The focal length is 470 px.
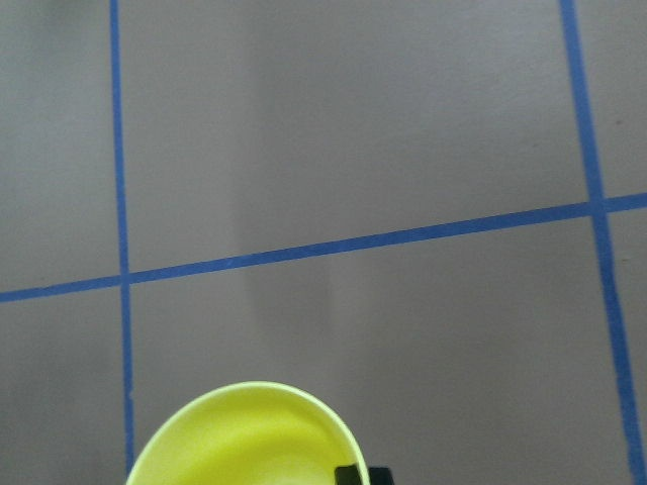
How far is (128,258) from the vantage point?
43.6 centimetres

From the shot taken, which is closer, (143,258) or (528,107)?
(528,107)

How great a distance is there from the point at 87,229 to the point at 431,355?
342 mm

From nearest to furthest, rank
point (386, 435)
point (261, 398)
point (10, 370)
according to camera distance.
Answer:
point (261, 398) < point (386, 435) < point (10, 370)

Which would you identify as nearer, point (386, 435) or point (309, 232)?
point (386, 435)

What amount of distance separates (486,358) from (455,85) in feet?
0.681

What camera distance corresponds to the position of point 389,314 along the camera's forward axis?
1.180ft

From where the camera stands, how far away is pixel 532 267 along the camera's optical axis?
333 mm

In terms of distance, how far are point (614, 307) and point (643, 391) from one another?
57 mm

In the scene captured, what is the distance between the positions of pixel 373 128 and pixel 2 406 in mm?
451

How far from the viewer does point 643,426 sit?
0.303 metres

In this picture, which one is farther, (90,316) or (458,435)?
(90,316)

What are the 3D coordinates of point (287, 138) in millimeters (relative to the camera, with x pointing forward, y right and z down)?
(400, -31, -87)

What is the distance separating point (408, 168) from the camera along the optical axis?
14.42 inches

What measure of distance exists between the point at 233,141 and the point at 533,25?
0.845 feet

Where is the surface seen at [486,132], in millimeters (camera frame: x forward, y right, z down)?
(351, 123, -81)

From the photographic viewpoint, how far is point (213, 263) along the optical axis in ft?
1.341

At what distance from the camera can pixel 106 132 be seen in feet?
1.506

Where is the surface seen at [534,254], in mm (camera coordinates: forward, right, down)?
(333, 150, 10)

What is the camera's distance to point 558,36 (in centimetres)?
34.2

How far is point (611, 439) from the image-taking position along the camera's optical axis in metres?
0.308

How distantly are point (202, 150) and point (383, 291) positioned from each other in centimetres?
20.8

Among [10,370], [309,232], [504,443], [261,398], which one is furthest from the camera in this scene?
[10,370]
